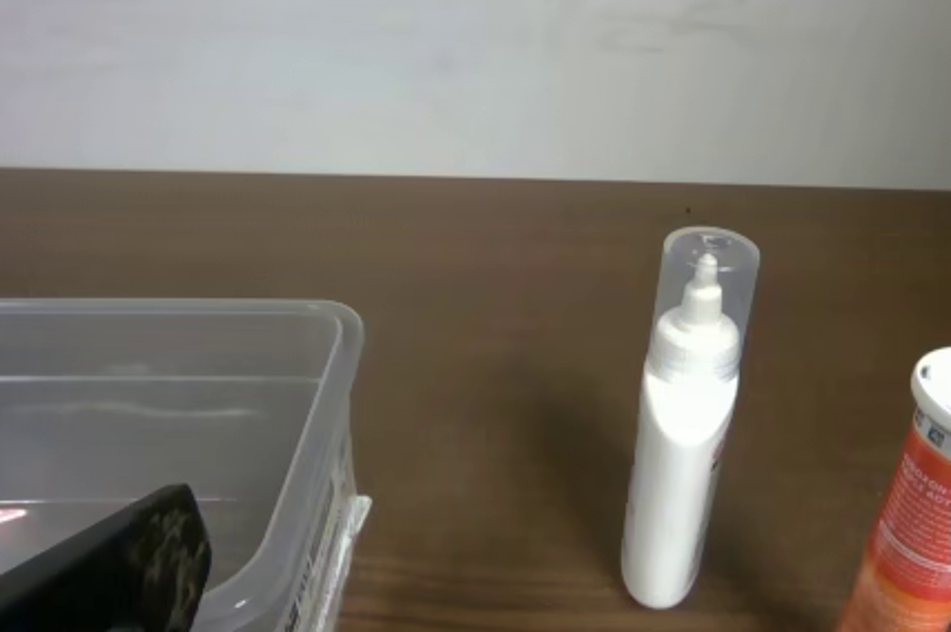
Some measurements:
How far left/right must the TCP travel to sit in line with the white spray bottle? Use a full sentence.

Laterally, the white spray bottle lies away from the gripper tips by 4.1 centimetres right.

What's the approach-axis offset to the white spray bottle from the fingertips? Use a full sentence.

In the gripper's forward direction, the gap from the tips to the white spray bottle measures 11.2 centimetres.

